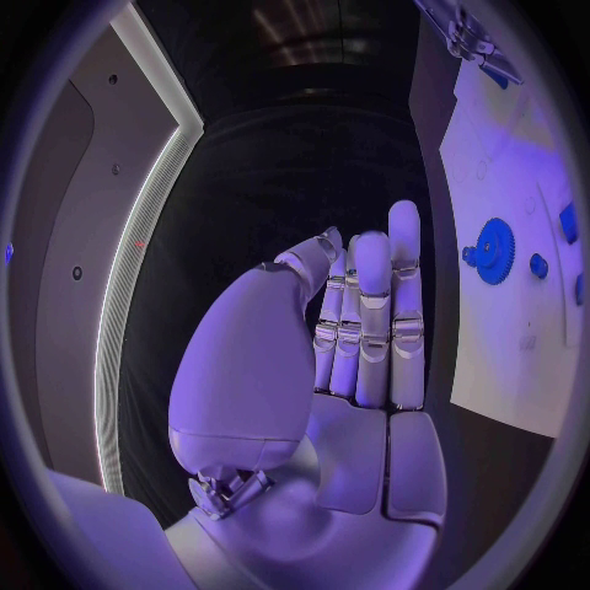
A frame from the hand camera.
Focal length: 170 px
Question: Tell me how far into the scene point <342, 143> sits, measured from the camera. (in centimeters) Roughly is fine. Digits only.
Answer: 64

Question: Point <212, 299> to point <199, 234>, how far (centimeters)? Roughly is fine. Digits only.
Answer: 35

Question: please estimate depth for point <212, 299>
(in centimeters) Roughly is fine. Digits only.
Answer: 69

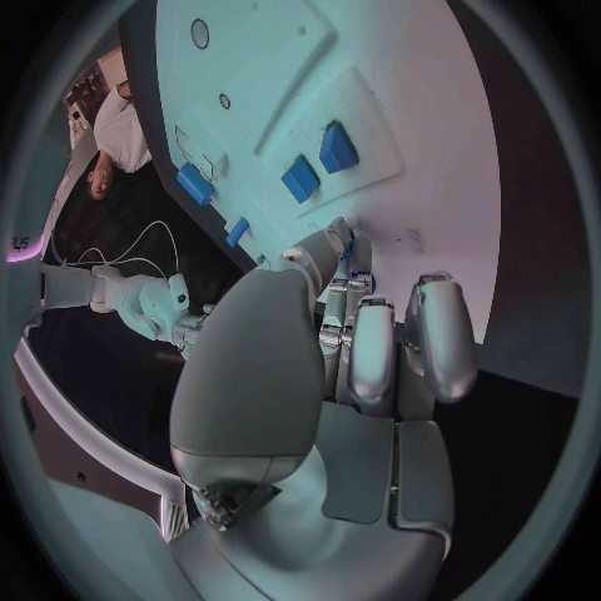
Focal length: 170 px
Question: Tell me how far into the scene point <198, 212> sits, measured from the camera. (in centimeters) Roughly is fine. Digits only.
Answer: 43

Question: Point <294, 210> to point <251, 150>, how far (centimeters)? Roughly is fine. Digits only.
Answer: 7

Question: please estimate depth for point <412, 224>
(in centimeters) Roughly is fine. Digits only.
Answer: 10

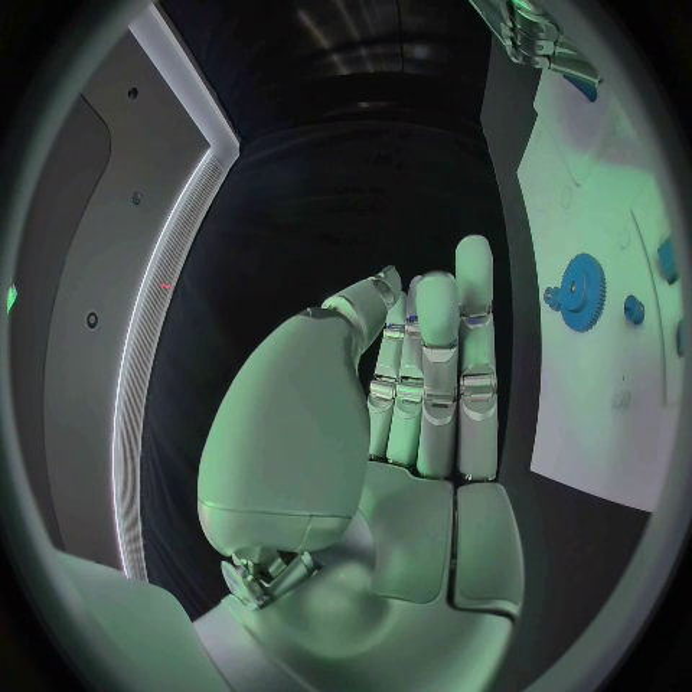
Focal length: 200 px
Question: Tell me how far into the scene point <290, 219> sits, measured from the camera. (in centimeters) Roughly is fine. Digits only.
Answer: 76

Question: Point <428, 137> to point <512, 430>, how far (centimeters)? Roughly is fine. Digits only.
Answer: 94

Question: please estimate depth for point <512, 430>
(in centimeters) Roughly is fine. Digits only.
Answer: 25

